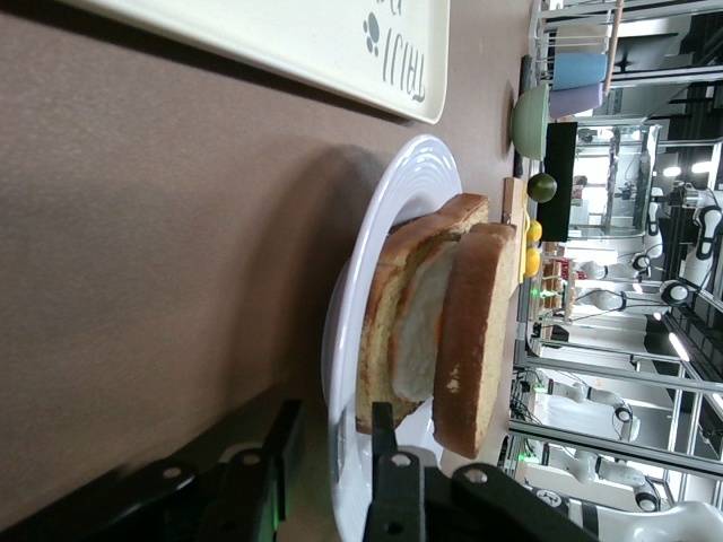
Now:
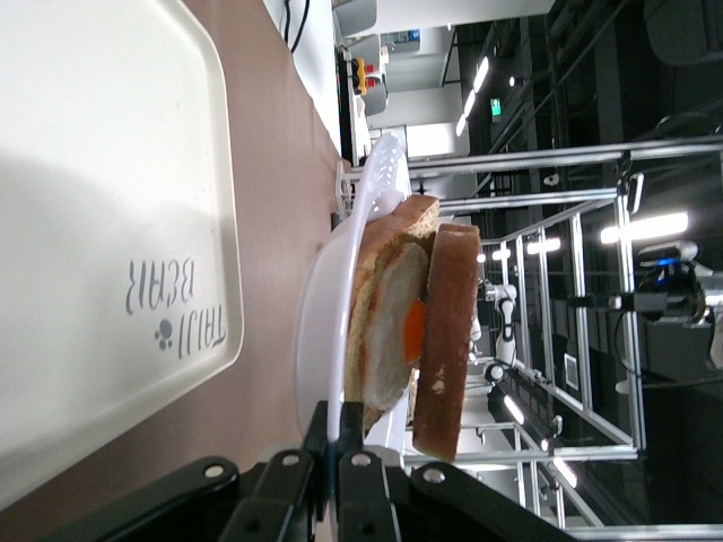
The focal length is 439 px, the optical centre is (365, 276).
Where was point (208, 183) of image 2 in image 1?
out of view
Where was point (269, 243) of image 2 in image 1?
[469, 32]
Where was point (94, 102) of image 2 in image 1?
out of view
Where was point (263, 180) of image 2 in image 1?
out of view
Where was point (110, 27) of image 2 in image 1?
out of view
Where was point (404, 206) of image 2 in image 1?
moved
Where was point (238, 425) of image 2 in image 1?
hidden
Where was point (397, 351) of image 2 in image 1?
moved
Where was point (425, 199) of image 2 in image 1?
moved
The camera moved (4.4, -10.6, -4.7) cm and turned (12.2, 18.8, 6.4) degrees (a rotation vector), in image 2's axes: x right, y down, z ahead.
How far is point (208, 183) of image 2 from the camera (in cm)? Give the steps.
In image 1: out of view, so can't triangulate
Depth ≈ 35.4 cm
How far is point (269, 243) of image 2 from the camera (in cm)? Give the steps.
In image 1: (469, 32)
Lens distortion: small
Without the rotation = (469, 32) rotated by (-12.2, -18.8, -6.4) degrees = (300, 144)
Shift in y = 144 − 243 = -99 px
Pixels from centre = 144 − 276 = -132 px
Depth = (focal length × move down − pixels from centre × move ahead) / shift = (439 × (-10.6) − (-132) × (-4.7)) / (-99) = (-4653.4 − 620.4) / (-99) = -5273.8 / (-99) = 53.3 cm
